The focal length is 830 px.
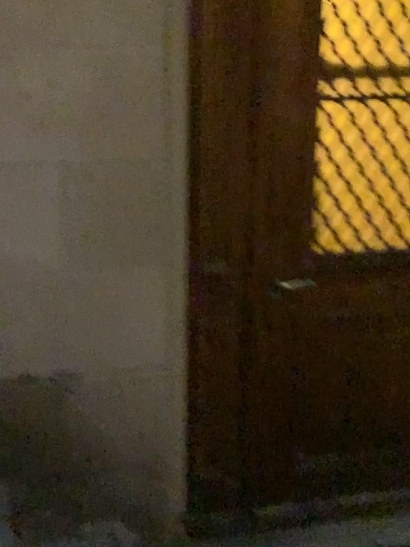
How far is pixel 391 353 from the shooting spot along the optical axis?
298 cm

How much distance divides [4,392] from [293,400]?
113 cm

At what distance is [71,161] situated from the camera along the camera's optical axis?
7.29 ft

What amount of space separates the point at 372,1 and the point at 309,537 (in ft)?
6.17

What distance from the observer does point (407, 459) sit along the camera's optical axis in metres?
3.14

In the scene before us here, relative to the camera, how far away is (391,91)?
275cm

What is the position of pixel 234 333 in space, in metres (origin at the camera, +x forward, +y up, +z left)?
(2.83, -0.20, -0.10)

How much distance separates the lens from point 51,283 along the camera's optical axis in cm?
229

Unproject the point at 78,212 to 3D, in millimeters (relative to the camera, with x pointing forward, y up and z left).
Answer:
(2260, 166, 344)

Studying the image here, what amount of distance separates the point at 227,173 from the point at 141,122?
46 centimetres

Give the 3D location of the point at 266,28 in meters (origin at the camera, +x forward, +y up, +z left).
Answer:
(2.54, 0.76, -0.19)

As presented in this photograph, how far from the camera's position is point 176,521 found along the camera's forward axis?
267 cm

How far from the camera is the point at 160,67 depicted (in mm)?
2270

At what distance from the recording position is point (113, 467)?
246cm

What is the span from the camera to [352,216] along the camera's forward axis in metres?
2.81
